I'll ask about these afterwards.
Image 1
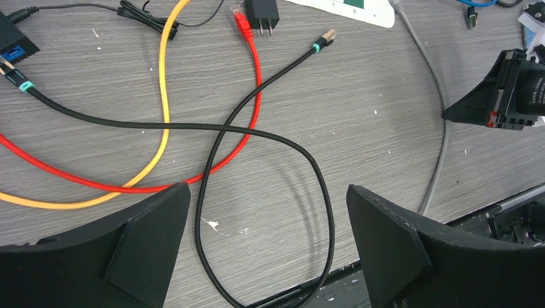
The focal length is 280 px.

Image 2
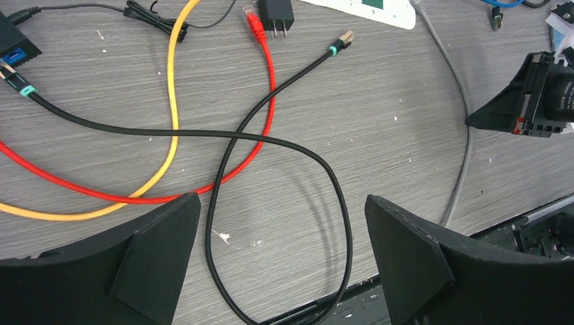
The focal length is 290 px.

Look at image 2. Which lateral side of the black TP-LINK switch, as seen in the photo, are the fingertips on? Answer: Right
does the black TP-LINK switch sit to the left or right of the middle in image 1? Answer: Left
